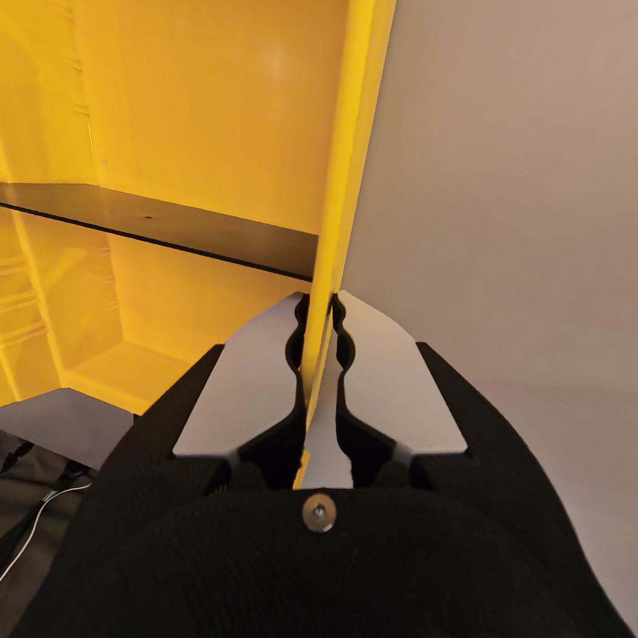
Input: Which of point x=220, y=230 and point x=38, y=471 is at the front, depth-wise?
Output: Point x=220, y=230.
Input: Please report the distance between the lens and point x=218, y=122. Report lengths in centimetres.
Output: 16 cm.
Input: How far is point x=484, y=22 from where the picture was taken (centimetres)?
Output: 12 cm.
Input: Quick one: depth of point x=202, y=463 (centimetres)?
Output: 6 cm.
